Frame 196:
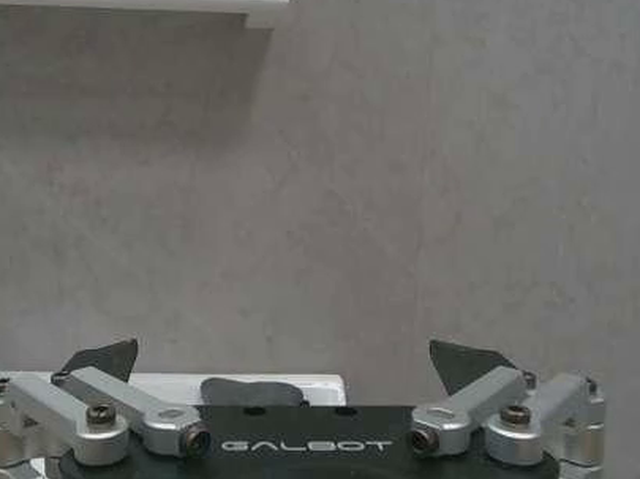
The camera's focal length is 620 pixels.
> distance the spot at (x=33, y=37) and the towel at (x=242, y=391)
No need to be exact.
It's about 40 cm.
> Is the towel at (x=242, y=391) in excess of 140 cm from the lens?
no
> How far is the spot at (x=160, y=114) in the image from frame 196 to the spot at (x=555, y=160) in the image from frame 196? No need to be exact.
It comes to 42 cm.
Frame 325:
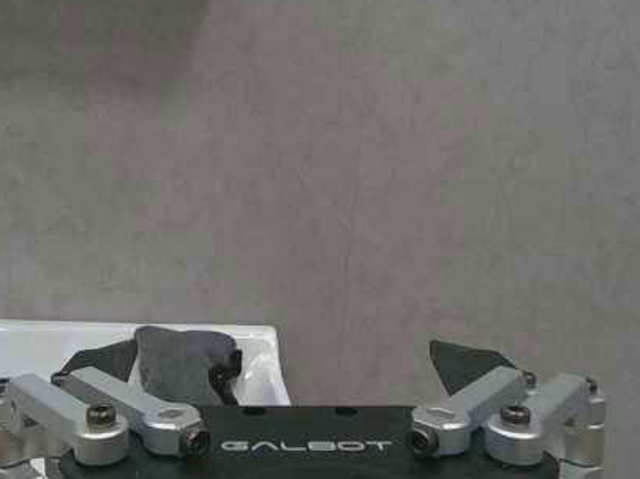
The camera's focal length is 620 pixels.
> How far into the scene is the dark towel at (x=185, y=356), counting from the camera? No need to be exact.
About 58 cm.
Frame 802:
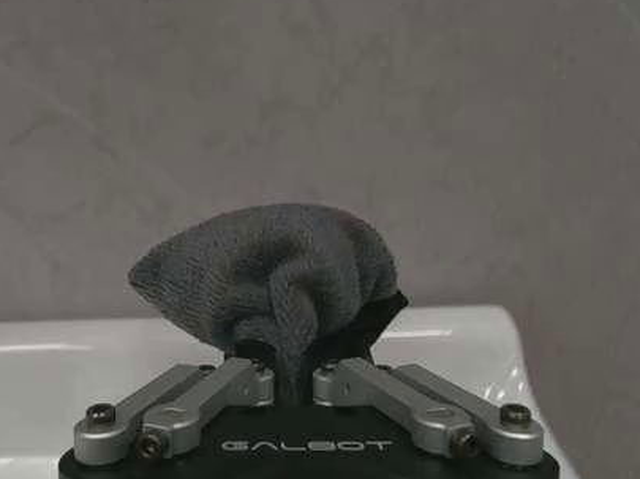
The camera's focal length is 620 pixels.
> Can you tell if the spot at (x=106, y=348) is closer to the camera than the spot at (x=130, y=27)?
no
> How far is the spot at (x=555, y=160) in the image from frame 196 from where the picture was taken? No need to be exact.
The spot at (x=555, y=160) in the image from frame 196 sits about 68 cm away.
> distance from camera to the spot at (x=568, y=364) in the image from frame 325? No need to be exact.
About 78 cm.
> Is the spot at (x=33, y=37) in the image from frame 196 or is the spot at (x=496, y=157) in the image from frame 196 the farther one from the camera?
The spot at (x=496, y=157) in the image from frame 196 is the more distant one.
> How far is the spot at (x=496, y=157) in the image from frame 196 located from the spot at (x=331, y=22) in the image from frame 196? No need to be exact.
About 22 cm, straight-line.
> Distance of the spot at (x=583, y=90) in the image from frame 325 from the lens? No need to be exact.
I'd estimate 70 cm.
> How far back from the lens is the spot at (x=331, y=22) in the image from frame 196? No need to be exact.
Maybe 61 cm.
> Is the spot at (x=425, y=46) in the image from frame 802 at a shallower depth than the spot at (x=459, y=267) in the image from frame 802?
yes
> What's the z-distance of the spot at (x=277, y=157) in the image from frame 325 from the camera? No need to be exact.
Somewhere near 64 cm.
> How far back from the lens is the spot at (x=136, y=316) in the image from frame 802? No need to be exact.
Roughly 31 cm.
